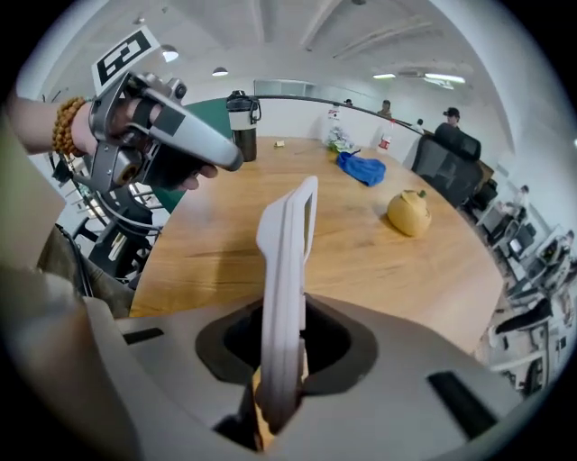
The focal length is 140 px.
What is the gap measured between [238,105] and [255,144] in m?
0.13

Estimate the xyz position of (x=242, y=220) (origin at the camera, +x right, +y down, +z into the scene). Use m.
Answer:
(-0.086, -0.013, 0.233)

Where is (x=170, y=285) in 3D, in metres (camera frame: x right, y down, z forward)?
(-0.163, 0.080, 0.142)

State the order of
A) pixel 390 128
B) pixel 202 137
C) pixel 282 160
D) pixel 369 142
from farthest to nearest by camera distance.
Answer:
pixel 369 142 → pixel 390 128 → pixel 282 160 → pixel 202 137

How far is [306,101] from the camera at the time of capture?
0.55 metres

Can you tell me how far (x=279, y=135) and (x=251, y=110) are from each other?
0.43 m

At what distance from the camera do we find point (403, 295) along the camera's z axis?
15.4 centimetres

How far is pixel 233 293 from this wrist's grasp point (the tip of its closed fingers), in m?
0.08

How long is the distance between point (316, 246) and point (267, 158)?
0.36 metres

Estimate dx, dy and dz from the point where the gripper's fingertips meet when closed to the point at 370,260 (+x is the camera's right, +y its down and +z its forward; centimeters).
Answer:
(13.2, -0.1, 8.7)

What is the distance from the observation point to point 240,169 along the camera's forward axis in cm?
36.6

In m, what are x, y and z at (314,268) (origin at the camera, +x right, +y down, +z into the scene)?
(0.033, 0.057, 0.181)

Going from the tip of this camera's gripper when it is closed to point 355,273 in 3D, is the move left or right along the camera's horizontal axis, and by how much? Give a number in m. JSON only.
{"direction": "right", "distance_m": 0.100}

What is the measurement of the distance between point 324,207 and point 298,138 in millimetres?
614

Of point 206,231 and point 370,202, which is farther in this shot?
point 370,202

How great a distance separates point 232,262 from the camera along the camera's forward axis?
0.18 meters

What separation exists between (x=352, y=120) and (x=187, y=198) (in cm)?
88.7

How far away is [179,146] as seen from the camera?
7.8cm

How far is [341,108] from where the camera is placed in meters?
0.57

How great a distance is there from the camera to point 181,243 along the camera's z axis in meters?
0.19

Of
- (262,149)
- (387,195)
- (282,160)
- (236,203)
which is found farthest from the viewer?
(262,149)

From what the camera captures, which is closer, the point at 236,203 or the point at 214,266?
the point at 214,266

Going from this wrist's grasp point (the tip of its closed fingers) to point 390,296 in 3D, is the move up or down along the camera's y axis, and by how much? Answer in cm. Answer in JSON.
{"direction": "down", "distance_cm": 4.5}

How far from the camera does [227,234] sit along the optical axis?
0.21m

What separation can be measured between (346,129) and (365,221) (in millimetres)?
724

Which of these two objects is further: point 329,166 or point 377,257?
point 329,166

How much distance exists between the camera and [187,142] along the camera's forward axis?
0.08 meters
